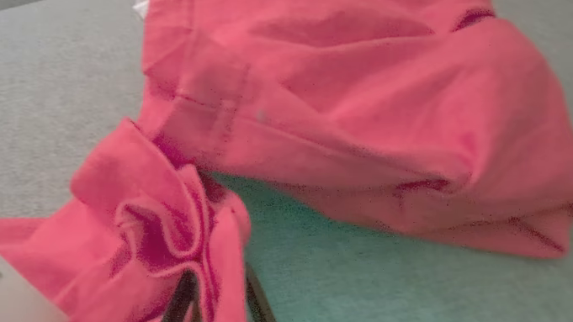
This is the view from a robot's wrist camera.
70 mm — is point 516,298 closer than that to the camera? No
Which object lies further away from the lens, point 299,132 or point 62,160? That's point 62,160.
What is the true 3D distance from point 516,298 to point 225,133? I'd say 107 mm.
distance from camera to point 353,1? I'd say 177 mm.
depth of point 40,149 I'd say 181 mm.
Which one's nearer, point 429,28 or point 225,133? Point 225,133, I think.
Distance from point 62,160 to point 429,28? It comes to 167 mm.
Tell me how far it is between point 299,132 and point 40,149. That's roughly 135 mm.
